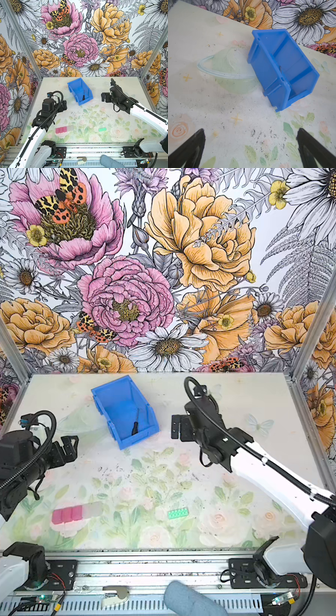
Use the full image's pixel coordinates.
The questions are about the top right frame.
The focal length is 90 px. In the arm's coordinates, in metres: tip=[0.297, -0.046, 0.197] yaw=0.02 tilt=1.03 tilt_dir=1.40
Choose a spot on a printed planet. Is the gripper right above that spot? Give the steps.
Printed planet: pixel (228, 69)
Where the gripper would land: (230, 138)
Error right in the picture ≈ -0.029 m
Error up in the picture ≈ 0.200 m
Picture right, in the arm's axes = (cos(yaw), sin(yaw)) = (cos(0.02), sin(0.02)) = (1.000, 0.020)
Picture up, in the arm's axes = (-sin(yaw), cos(yaw)) = (-0.020, 1.000)
Move = error right · picture right + error up · picture up = -0.029 · (1.000, 0.020) + 0.200 · (-0.020, 1.000) = (-0.033, 0.199) m
Target = tip + move = (0.297, -0.046) + (-0.033, 0.199) = (0.264, 0.153) m
Distance to move = √((-0.033)² + 0.199²) = 0.202 m
Lined up (within 0.02 m)? 0.202 ≥ 0.02, so no
